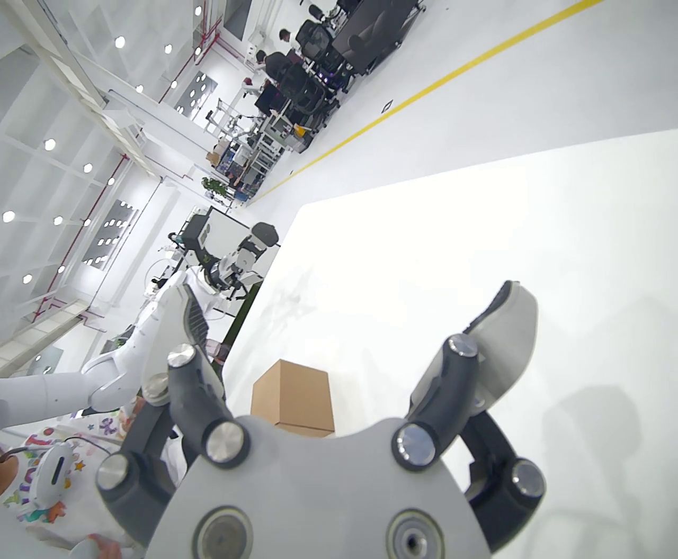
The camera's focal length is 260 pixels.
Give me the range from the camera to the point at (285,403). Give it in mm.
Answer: roughly 293 mm
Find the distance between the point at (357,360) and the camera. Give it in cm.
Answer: roughly 33 cm
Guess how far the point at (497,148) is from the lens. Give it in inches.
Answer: roughly 43 in
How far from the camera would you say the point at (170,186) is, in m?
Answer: roughly 5.59 m
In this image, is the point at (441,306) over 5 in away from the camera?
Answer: yes
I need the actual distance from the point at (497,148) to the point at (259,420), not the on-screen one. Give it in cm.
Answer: roughly 142 cm
